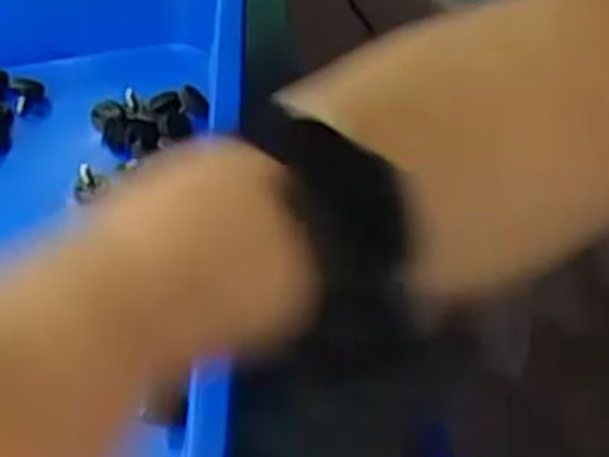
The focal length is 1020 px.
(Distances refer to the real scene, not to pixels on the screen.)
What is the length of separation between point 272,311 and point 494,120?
0.10m

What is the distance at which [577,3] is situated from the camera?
32.6cm

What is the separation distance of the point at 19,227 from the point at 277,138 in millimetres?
301

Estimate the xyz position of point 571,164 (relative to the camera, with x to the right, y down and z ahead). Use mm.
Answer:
(82, -19, 309)

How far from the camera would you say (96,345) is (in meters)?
0.23

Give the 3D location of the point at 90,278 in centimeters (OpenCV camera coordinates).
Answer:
(-4.6, 1.1, 23.7)

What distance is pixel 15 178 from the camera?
54.3 cm

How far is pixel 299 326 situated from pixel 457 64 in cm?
10.1

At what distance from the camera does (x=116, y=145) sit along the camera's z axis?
0.52 metres

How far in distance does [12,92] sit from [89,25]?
2.26 inches

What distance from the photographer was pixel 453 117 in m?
0.30

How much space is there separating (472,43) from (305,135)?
0.244 feet

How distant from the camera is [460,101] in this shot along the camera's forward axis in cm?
30.2

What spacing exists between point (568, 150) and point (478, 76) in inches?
1.43

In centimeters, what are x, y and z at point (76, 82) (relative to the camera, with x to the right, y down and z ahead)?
(-12.5, -8.2, 59.2)

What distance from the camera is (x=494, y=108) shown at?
0.30 metres

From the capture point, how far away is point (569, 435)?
2.839ft

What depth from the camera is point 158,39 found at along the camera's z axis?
22.82 inches
